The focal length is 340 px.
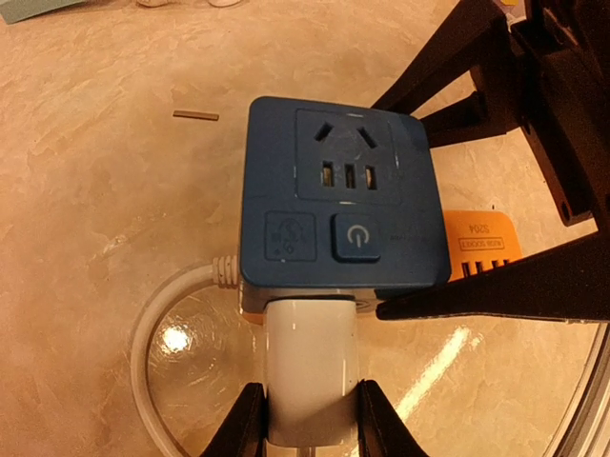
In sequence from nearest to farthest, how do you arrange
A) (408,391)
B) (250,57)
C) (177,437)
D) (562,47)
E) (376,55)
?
(562,47) < (177,437) < (408,391) < (250,57) < (376,55)

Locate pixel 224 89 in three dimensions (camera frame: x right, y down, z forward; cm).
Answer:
(-5.6, -9.6, 21.4)

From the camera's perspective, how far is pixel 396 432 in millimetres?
64

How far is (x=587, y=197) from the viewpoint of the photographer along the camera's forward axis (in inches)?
3.22

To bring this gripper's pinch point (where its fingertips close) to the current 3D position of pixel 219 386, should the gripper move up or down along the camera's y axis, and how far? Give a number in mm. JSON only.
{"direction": "down", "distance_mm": 24}

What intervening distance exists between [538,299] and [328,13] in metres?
0.307

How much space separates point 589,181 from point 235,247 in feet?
0.516

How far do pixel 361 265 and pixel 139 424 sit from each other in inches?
5.26

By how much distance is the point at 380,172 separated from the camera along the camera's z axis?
95 millimetres

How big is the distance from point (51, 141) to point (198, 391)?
0.598 feet

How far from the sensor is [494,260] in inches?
6.50

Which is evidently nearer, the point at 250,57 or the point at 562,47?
the point at 562,47

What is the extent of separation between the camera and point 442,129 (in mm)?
126

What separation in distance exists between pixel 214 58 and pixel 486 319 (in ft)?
0.857

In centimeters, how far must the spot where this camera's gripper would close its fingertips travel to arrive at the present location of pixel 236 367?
6.7

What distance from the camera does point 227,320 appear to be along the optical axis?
0.158 m

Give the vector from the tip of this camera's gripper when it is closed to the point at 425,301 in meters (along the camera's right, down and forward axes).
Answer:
(0.033, -0.030, -0.002)

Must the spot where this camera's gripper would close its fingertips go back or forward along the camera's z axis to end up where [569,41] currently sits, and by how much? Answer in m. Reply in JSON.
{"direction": "back", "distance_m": 0.026}

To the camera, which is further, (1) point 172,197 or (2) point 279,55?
(2) point 279,55

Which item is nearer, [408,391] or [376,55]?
[408,391]

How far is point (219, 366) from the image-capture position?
0.149m

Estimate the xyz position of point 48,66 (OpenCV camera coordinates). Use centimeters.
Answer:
(-21.2, -13.4, 19.7)

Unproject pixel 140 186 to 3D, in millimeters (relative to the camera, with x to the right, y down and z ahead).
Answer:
(-94, -25, 175)

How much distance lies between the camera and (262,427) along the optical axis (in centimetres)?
8.5

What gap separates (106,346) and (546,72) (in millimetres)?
213

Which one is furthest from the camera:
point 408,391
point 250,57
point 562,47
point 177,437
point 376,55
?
point 376,55

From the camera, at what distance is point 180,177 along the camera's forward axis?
0.182 metres
